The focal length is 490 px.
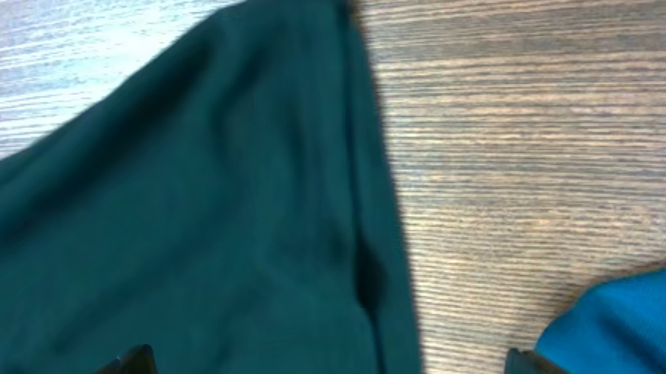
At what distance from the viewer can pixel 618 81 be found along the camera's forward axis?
0.489 feet

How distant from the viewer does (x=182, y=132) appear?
0.692 ft

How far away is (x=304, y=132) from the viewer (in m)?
0.190

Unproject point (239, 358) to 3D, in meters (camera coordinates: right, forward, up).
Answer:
(-0.040, 0.210, -0.074)

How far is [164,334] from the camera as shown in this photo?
0.225 m

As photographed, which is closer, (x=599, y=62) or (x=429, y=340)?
(x=599, y=62)

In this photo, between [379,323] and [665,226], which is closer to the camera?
[665,226]

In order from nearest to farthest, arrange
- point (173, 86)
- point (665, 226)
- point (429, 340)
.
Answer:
point (665, 226), point (429, 340), point (173, 86)

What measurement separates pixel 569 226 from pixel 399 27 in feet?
0.293

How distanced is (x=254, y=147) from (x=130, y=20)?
3.35 inches

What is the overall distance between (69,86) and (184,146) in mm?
73

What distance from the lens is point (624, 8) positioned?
147mm

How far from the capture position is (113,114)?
0.716 feet

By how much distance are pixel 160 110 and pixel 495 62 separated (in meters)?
0.138

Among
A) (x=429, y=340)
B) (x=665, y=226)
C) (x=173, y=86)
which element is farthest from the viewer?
(x=173, y=86)

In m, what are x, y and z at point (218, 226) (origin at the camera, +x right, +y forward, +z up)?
(-0.049, 0.209, -0.017)

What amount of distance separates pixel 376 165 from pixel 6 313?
0.223m

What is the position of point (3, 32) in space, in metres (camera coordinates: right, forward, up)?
(-0.167, 0.249, 0.079)

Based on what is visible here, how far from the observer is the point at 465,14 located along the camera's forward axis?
165 millimetres

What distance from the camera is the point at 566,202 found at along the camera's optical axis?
15.8 centimetres

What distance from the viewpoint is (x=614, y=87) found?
150 mm

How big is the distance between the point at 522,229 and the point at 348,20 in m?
0.097

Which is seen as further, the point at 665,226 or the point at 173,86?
the point at 173,86
